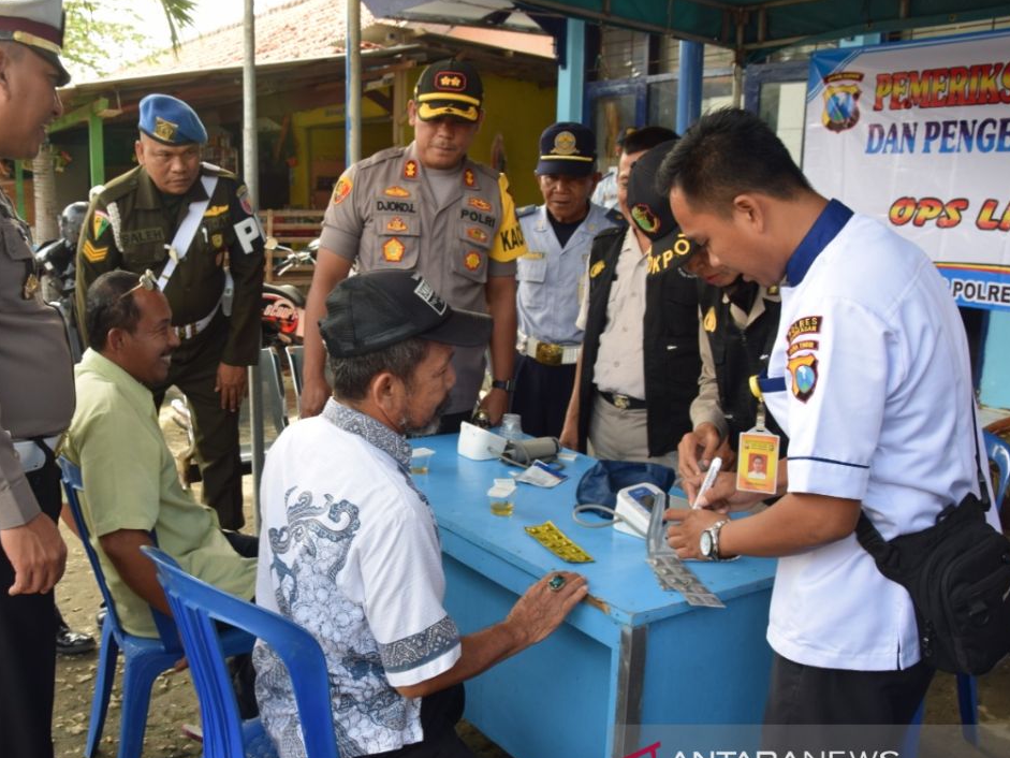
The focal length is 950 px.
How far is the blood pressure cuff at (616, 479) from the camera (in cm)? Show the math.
Edges: (578, 482), (672, 486)
Physical size ≈ 23.9 cm
Size in the image = √((672 - 578)² + (486 - 482)²) = 94 px
Distance from the camera = focal length × physical size / size in the image = 950 × 23.9 / 94 = 241.5 cm
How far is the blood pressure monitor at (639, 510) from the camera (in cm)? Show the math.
Edges: (647, 482), (624, 533)
Physical size ≈ 12.8 cm
Size in the image = √((647 - 624)² + (533 - 482)²) = 56 px
Distance from the camera = focal length × physical size / size in the image = 950 × 12.8 / 56 = 217.1 cm
